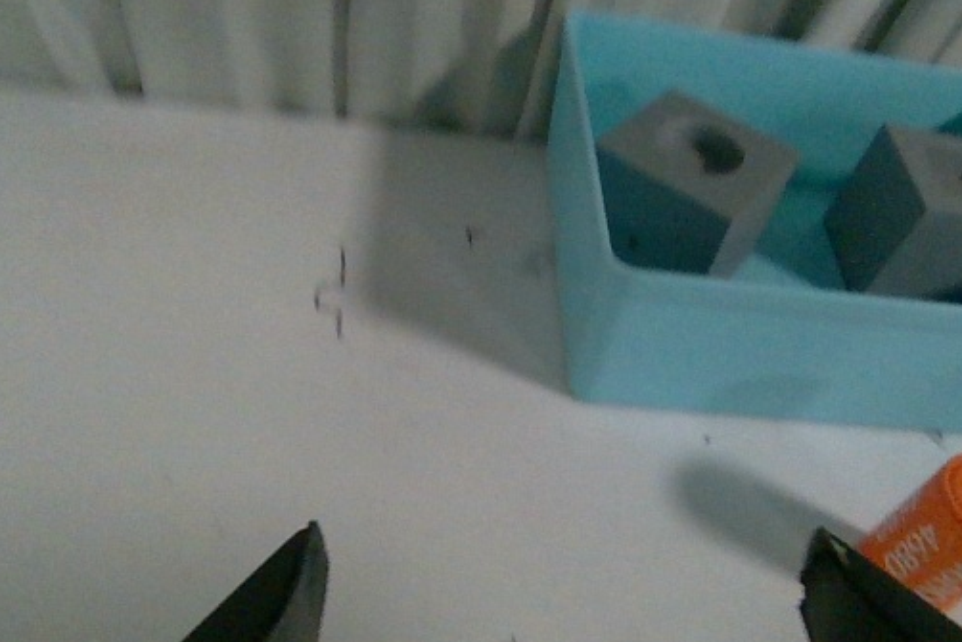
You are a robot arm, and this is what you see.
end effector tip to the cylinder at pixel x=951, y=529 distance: 265 millimetres
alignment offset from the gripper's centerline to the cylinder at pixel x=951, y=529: 176 millimetres to the right, then 131 millimetres down
